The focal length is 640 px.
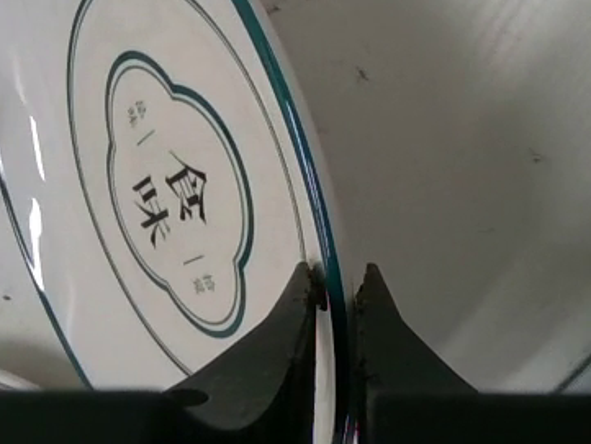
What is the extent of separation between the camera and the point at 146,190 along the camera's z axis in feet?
0.73

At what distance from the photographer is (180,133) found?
7.93 inches

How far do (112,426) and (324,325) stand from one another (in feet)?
0.32

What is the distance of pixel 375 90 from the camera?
0.609 feet

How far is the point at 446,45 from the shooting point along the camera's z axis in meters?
0.17

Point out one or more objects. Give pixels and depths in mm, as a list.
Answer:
- flower-outline plate (144, 184): 222 mm

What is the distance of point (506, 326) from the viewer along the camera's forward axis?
19.5cm

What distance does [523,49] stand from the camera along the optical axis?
163 millimetres

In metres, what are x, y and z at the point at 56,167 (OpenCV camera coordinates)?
(-0.086, -0.020, 0.243)

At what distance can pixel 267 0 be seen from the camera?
19.0 centimetres

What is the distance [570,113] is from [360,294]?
0.278 ft

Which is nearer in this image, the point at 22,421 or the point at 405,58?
the point at 22,421

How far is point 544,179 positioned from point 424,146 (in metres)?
0.04

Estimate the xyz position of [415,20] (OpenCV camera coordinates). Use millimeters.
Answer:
(33, -56, 173)

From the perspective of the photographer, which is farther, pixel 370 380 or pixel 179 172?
pixel 179 172

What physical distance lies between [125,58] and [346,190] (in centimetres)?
7.9

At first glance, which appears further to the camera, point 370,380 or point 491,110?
point 491,110

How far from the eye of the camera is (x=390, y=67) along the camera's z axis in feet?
0.59
